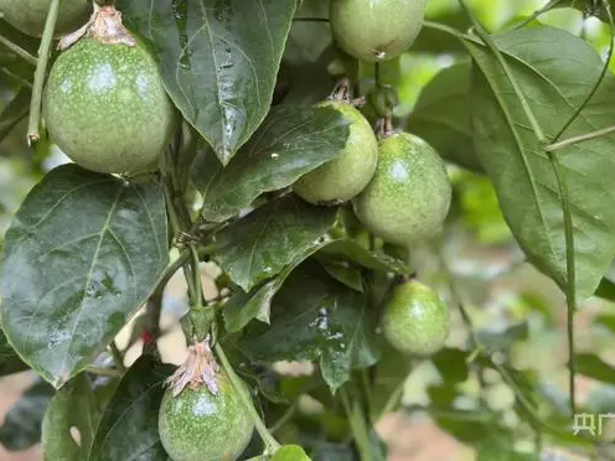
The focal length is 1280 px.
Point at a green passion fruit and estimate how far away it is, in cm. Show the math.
Pixel: (108, 107)
Endpoints: (71, 47), (148, 169)
Span in pixels = √((148 - 71)² + (169 - 47)²) = 144 px
Real span ≈ 5.8 cm
Depth = focal length × real span / span in pixels = 1280 × 5.8 / 144 = 51.6 cm
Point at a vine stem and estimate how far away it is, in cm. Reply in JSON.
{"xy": [542, 143], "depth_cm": 61.2}
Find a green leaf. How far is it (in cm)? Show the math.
Pixel: (526, 159)
Endpoints: (523, 30), (588, 295)
Span in pixels = √((588 - 523)² + (295 - 30)²) = 273 px
Real span ≈ 13.8 cm
Depth = focal length × real span / span in pixels = 1280 × 13.8 / 273 = 64.7 cm
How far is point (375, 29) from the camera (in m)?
0.586
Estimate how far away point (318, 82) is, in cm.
67.5
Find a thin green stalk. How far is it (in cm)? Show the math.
Pixel: (569, 272)
Endpoints: (554, 155), (574, 413)
Span in pixels = √((574 - 554)² + (413 - 155)²) = 259 px
Real span ≈ 12.3 cm
Depth = focal length × real span / span in pixels = 1280 × 12.3 / 259 = 60.8 cm
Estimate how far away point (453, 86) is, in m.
0.783
